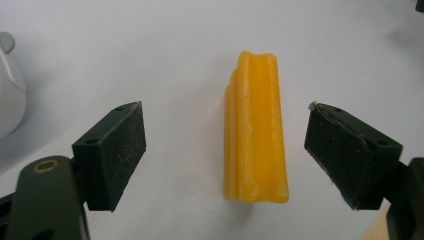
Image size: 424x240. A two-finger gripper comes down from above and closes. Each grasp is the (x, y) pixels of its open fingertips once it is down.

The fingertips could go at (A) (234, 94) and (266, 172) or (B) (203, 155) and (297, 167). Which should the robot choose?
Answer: B

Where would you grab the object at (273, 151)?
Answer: [[213, 150], [283, 114]]

